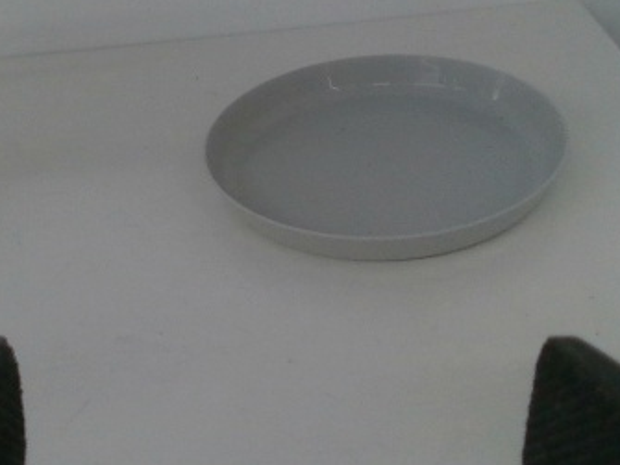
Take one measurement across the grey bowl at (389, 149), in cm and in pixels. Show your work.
Real size ≈ 17.7 cm
Edges: (206, 158), (563, 158)
Apparent size = 563 - 206 = 357 px
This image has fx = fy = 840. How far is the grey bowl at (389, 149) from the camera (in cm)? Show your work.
Depth = focal length · real size / apparent size = 840 · 17.7 / 357 = 41.6 cm
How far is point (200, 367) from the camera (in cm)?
34.3
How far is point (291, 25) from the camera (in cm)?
62.0
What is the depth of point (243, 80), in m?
0.558
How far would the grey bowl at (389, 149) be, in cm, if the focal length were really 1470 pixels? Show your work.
Depth = focal length · real size / apparent size = 1470 · 17.7 / 357 = 72.9 cm
